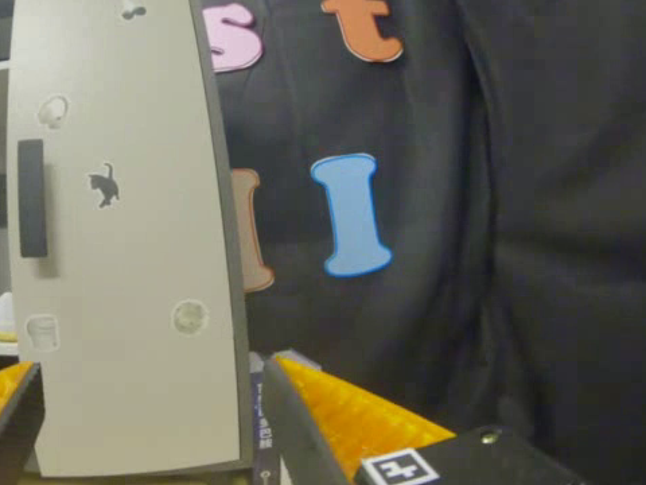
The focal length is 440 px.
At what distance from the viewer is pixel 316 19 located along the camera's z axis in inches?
43.07

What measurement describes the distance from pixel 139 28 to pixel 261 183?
0.592 meters

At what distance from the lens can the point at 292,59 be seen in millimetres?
1071

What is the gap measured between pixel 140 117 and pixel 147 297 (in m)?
0.246

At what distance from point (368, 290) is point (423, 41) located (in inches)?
31.44

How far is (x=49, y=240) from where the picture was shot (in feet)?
1.353

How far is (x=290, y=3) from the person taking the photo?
3.547 feet

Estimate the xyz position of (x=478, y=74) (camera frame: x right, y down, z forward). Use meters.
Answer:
(0.509, -0.513, 1.151)

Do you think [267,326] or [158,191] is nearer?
[158,191]

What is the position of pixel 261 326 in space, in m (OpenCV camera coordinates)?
(-0.137, 0.230, 1.026)

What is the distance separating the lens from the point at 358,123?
43.07 inches

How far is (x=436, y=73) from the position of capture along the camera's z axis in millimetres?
1134

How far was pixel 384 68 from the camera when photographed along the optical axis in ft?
3.665

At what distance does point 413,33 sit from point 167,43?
903 mm

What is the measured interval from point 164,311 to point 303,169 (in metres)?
0.678

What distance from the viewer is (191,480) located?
24.25 inches

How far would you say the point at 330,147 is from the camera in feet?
3.531

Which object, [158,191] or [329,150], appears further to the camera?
[329,150]

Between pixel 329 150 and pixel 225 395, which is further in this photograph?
pixel 329 150

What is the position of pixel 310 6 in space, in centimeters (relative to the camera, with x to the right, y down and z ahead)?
(2.2, -75.7, 109.4)

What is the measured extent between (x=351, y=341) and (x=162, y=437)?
0.674 m
